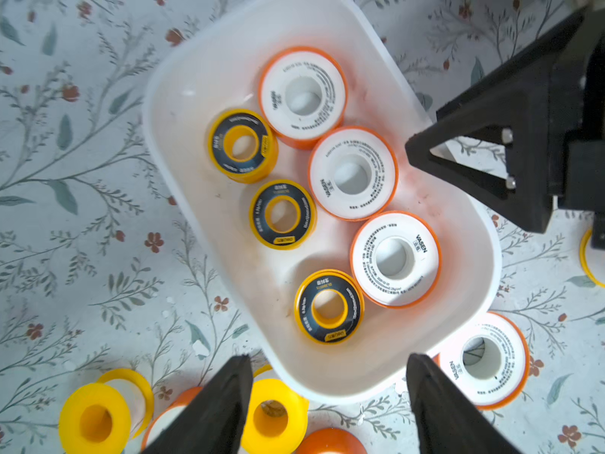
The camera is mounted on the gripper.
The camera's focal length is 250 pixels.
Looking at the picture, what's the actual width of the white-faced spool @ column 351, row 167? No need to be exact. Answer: roughly 7 centimeters
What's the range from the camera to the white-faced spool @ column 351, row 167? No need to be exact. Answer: roughly 21 centimeters
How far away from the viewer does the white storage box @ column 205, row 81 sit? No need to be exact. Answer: roughly 19 centimeters
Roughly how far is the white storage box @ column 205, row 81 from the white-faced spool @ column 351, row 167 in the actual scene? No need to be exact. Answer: roughly 13 centimeters
